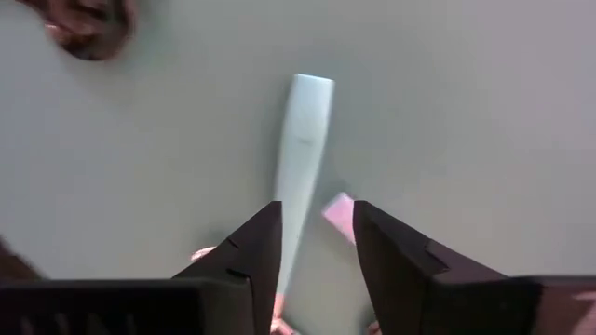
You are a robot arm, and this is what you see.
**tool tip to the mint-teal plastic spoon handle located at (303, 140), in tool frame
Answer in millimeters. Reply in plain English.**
The gripper-frame move from the fingertips to the mint-teal plastic spoon handle located at (303, 140) is 8 millimetres left, 18 millimetres up and 42 millimetres forward.

